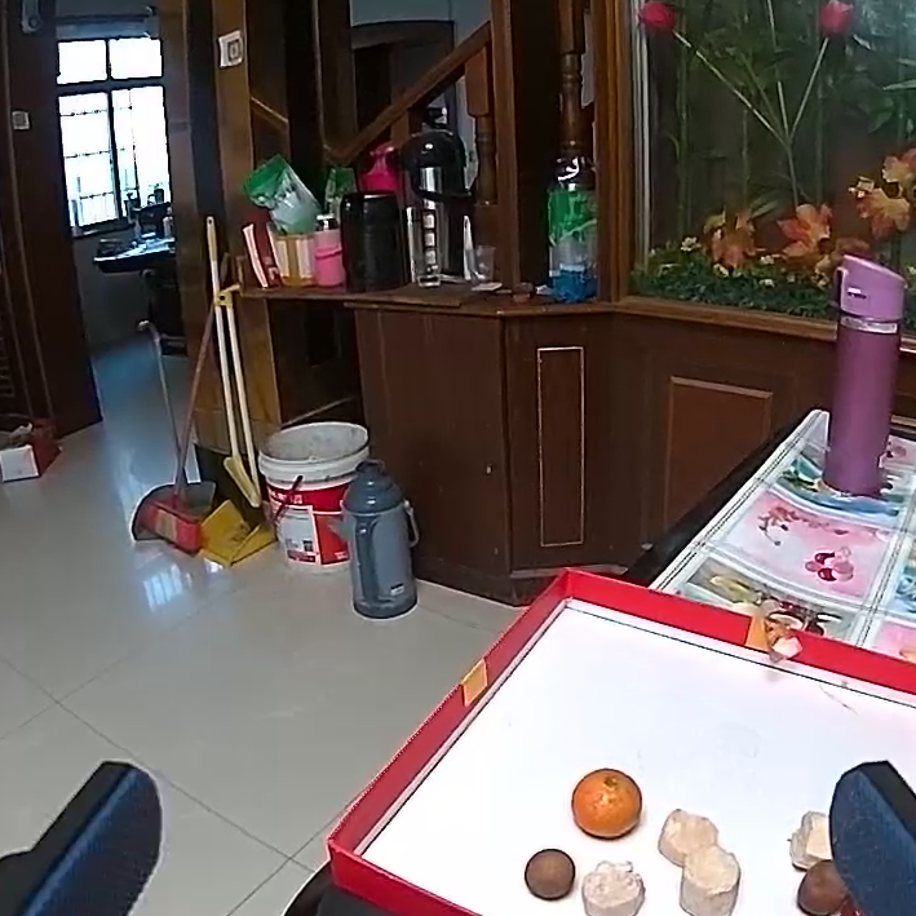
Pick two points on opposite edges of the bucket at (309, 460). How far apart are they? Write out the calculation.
True size ~ 38.4 cm
Edge pixels: (293, 562), (318, 423)
Apparent size = sqrt((318 - 293)**2 + (562 - 423)**2) = 141 px
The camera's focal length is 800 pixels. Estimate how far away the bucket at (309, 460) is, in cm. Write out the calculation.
Depth = focal length * true size / apparent size = 800 * 38.4 / 141 = 217.9 cm
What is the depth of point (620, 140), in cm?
147.9
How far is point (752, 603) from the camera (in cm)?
54.5
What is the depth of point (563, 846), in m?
0.35
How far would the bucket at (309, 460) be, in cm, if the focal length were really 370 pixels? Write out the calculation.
Depth = focal length * true size / apparent size = 370 * 38.4 / 141 = 100.8 cm
